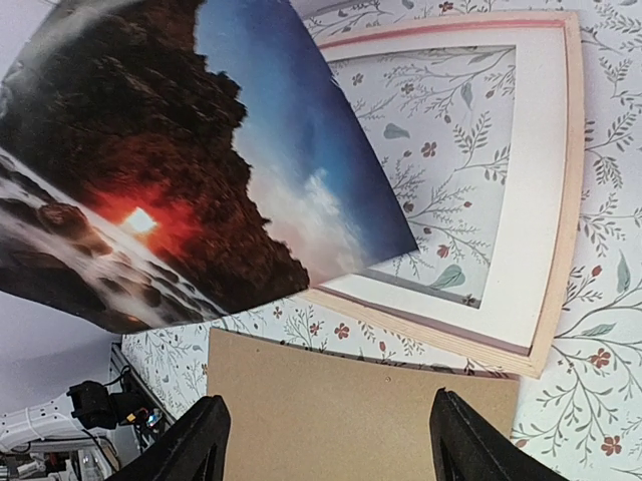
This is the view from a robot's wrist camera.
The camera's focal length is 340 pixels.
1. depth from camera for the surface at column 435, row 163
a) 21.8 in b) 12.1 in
b
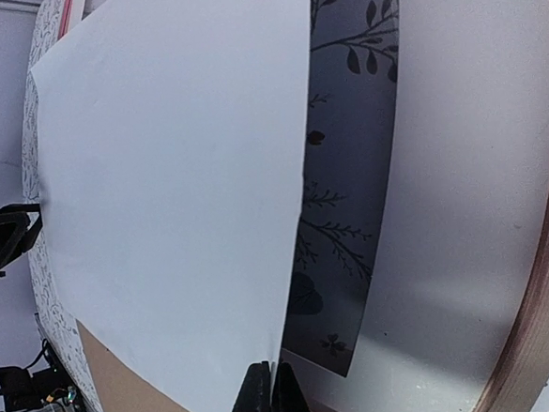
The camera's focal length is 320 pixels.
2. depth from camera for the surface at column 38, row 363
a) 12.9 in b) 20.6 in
b
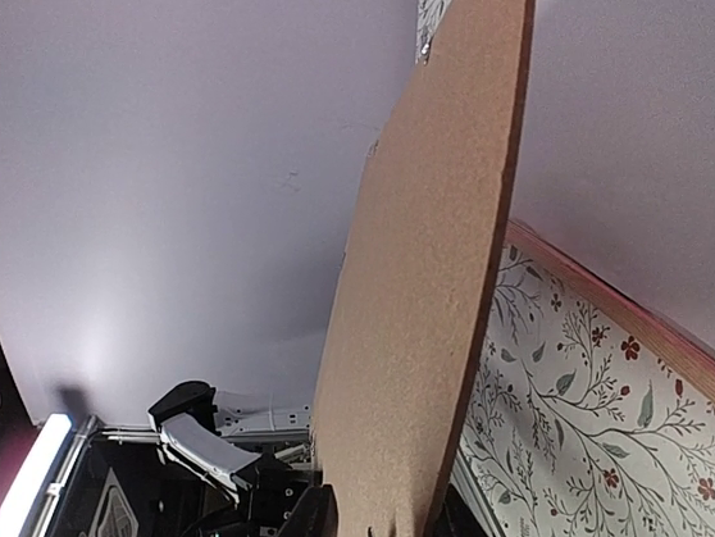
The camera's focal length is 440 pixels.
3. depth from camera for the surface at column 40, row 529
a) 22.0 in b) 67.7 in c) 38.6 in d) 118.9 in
a
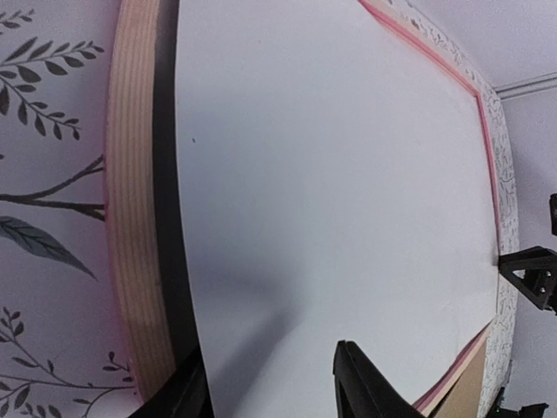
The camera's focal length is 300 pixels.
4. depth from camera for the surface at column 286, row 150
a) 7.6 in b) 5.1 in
b
